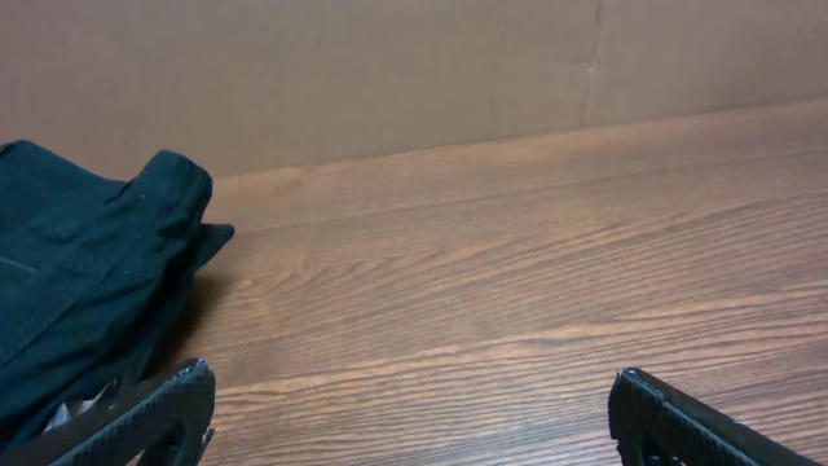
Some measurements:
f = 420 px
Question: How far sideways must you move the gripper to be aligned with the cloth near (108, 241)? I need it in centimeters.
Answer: That's 19.2 cm left.

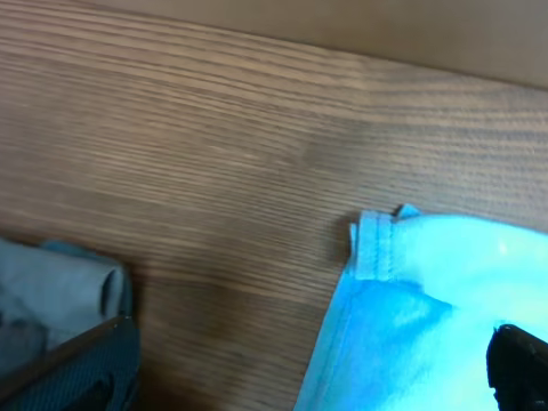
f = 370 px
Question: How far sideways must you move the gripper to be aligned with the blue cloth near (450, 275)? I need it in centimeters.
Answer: That's 8.0 cm right.

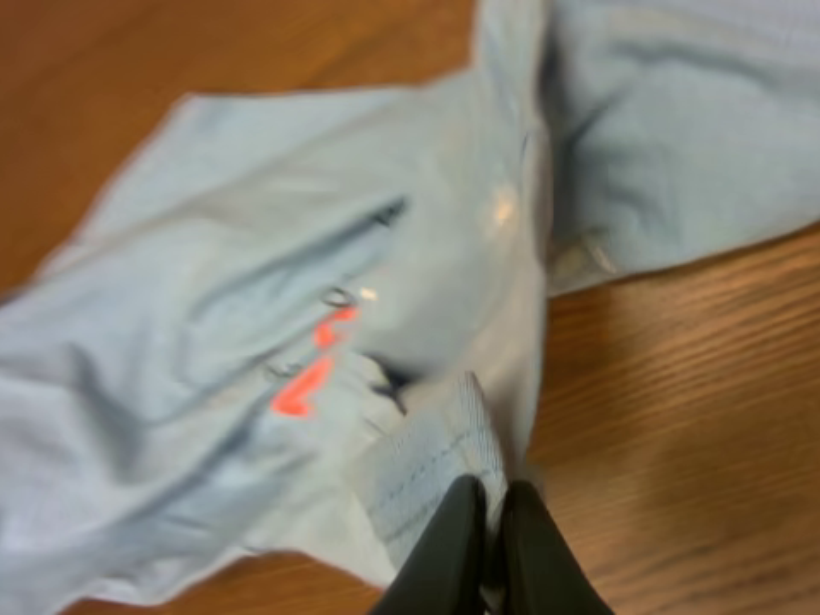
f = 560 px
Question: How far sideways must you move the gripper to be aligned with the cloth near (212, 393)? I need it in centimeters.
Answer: That's 14.9 cm left.

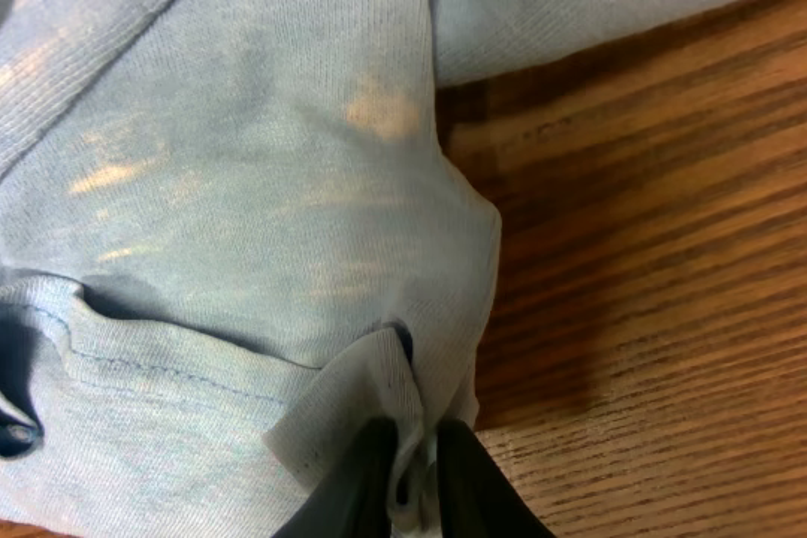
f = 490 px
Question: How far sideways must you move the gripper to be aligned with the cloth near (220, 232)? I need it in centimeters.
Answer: That's 3.7 cm left.

